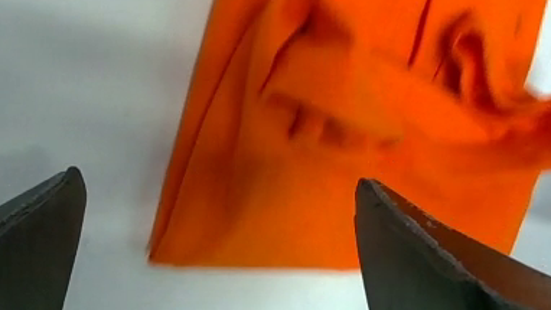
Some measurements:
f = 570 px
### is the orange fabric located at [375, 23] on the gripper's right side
Yes.

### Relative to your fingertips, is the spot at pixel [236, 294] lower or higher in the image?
In the image, the spot at pixel [236, 294] appears lower than the fingertips.

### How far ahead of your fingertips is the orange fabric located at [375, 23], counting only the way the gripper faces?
I'd say 11.0 cm.

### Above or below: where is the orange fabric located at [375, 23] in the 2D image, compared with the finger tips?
The orange fabric located at [375, 23] appears above the finger tips in the 2D image.

